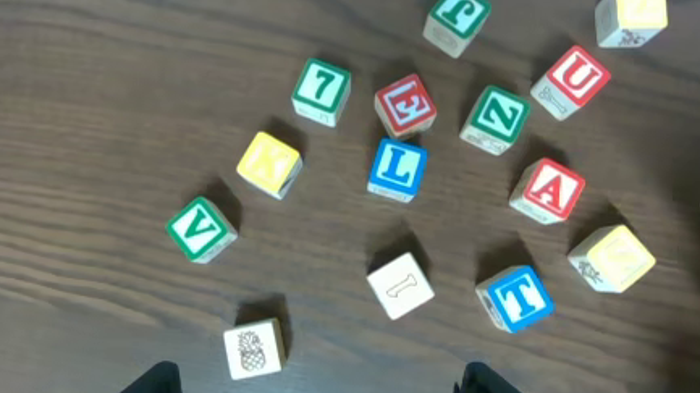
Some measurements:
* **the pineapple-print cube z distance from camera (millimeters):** 308
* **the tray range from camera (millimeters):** tray not visible
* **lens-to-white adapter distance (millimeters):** white adapter not visible
